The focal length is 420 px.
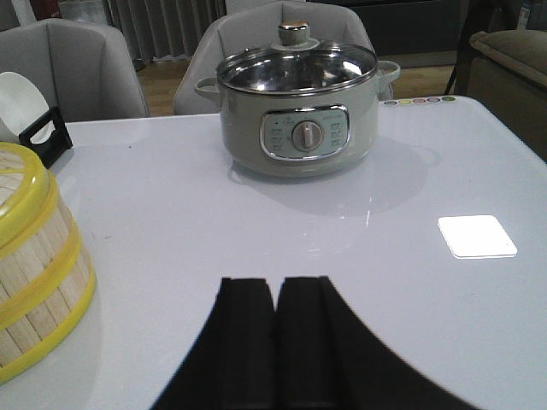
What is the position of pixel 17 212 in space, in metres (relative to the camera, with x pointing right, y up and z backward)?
(-0.209, -0.014, -0.350)

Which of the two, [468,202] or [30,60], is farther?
[30,60]

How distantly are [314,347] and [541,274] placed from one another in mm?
438

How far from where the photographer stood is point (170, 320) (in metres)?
0.42

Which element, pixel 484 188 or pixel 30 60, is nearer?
pixel 484 188

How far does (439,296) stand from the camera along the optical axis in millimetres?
417

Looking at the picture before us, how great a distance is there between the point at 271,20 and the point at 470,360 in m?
0.83

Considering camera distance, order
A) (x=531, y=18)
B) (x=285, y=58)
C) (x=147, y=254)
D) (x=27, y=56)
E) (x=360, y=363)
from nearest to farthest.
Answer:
(x=360, y=363)
(x=147, y=254)
(x=285, y=58)
(x=27, y=56)
(x=531, y=18)

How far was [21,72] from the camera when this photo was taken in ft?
3.20

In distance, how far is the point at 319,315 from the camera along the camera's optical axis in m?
0.10

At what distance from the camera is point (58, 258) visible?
398 millimetres

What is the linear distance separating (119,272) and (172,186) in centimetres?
18.4

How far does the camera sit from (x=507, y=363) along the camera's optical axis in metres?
0.36

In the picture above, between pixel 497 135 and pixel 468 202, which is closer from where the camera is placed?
pixel 468 202

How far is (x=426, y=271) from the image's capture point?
17.61 inches

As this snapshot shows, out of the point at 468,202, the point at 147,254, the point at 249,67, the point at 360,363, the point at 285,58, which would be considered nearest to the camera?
the point at 360,363

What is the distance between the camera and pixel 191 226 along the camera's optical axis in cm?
54.8

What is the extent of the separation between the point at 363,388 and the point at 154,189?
0.60m

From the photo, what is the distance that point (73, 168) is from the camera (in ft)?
2.32

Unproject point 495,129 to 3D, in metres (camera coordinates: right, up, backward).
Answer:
(0.377, 0.111, -0.713)

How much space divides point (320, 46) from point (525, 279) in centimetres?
40.6

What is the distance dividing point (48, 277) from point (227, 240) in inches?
7.86

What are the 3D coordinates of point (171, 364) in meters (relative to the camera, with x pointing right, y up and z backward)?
(-0.089, -0.152, -0.380)
